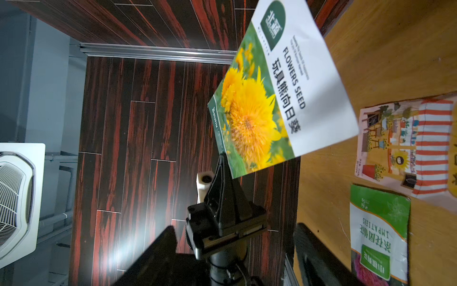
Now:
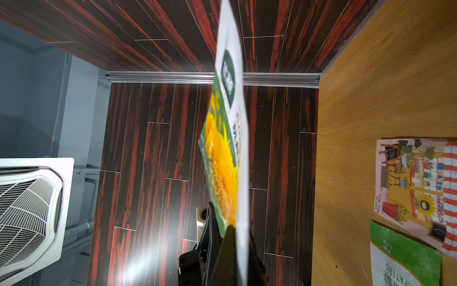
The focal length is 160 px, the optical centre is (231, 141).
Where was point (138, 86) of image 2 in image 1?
[119, 61]
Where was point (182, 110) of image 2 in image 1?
[169, 89]
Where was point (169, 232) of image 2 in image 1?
[157, 214]
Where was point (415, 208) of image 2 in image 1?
[391, 164]
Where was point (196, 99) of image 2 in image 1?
[183, 77]
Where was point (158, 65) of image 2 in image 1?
[141, 38]
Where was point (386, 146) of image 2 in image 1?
[368, 114]
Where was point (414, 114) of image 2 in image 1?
[395, 81]
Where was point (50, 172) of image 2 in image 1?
[17, 159]
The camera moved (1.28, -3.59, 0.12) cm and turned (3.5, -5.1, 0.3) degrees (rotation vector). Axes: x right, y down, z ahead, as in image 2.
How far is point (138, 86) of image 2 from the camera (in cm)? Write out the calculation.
In image 1: (119, 61)
Lens distortion: small, but non-square pixels can throw off triangulation
Depth by eye ≈ 76.6 cm
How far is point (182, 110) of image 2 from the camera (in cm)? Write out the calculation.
In image 1: (169, 89)
Lens distortion: small
Corrected for the turn = (169, 89) rotated by (-3.5, 5.1, -0.3) degrees = (186, 101)
Shift in y = 101 − 110 = -9 px, too small to triangulate
Depth by eye ≈ 72.1 cm
